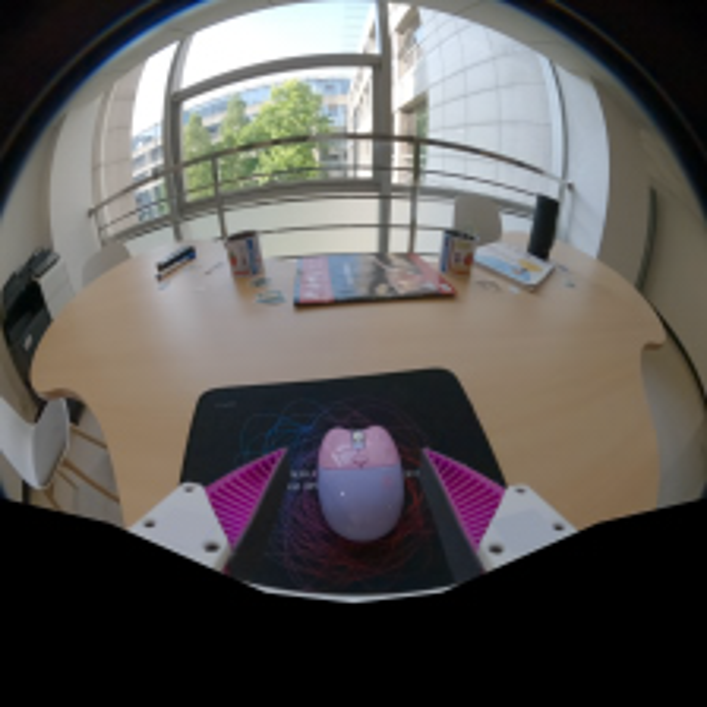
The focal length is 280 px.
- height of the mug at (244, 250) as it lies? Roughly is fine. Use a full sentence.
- In this pose, the height of the mug at (244, 250) is 0.08 m.
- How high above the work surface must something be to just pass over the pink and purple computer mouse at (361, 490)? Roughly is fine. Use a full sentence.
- The top of the pink and purple computer mouse at (361, 490) is 0.04 m above the work surface.
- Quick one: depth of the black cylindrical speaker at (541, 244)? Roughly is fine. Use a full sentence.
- The distance from the camera to the black cylindrical speaker at (541, 244) is 0.65 m.
